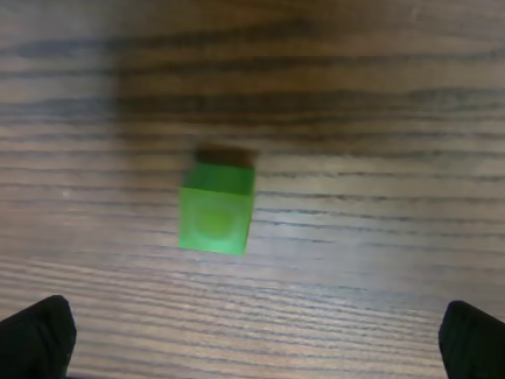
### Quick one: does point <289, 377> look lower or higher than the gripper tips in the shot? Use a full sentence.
Point <289, 377> is lower in the shot.

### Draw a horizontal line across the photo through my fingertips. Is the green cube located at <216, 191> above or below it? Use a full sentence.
In the photo, the green cube located at <216, 191> is above the fingertips.

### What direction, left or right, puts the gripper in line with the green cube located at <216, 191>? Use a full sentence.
Relative to the gripper, the green cube located at <216, 191> is on the left.

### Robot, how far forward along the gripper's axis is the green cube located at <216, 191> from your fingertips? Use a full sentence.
For the fingertips to be even with the green cube located at <216, 191>, the arm must advance 45 millimetres.

